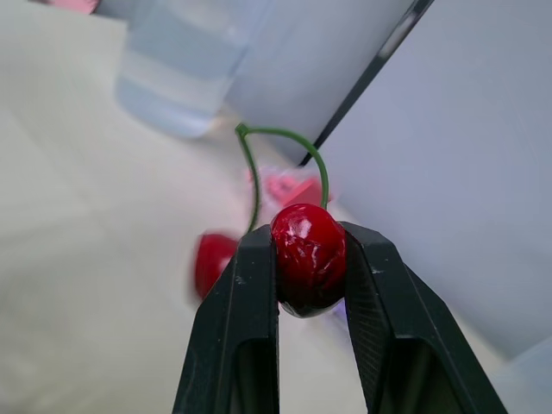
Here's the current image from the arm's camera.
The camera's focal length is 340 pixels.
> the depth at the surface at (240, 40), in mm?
451 millimeters
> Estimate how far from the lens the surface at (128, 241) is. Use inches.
13.1 inches
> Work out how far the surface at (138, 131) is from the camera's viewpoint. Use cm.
47.8 centimeters
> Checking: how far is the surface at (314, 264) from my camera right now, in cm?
8.3 centimeters
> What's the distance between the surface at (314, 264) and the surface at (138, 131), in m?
0.461 meters
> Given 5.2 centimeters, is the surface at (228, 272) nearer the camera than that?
no
